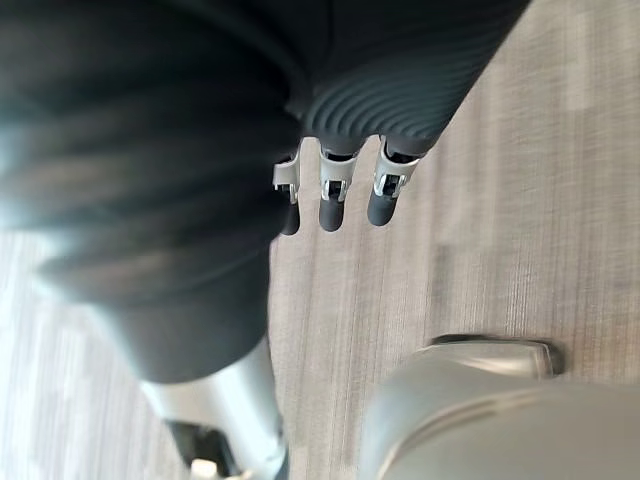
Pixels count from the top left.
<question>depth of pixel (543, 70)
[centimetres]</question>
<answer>Somewhere near 50.8 cm.</answer>
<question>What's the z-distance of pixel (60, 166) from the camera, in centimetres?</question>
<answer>About 4.8 cm from the camera.</answer>
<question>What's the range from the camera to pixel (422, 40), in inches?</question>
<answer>About 2.4 in.</answer>
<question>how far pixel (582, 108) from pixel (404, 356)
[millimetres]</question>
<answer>My estimate is 510 mm.</answer>
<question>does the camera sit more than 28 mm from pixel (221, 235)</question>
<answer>Yes.</answer>
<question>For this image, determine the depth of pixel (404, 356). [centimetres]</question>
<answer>Close to 57.1 cm.</answer>
